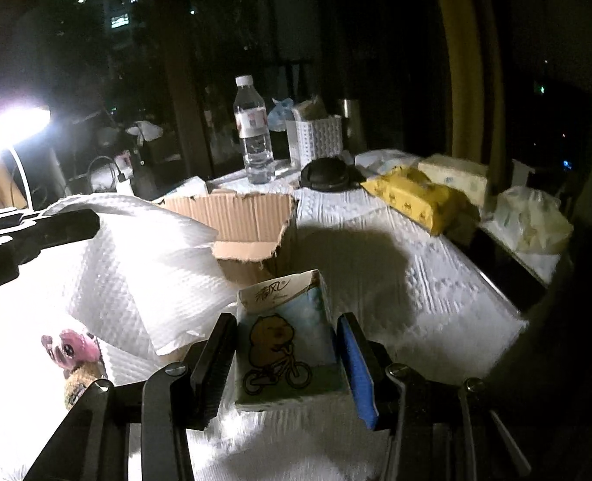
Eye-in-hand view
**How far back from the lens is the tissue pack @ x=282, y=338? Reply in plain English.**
Looking through the camera, the tissue pack @ x=282, y=338 is about 4.3 inches away.

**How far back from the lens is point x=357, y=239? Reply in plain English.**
Looking through the camera, point x=357, y=239 is about 13.6 inches away.

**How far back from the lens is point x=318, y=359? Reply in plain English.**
Looking through the camera, point x=318, y=359 is about 3.9 inches away.

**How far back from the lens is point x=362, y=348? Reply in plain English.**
Looking through the camera, point x=362, y=348 is about 3.5 inches away.

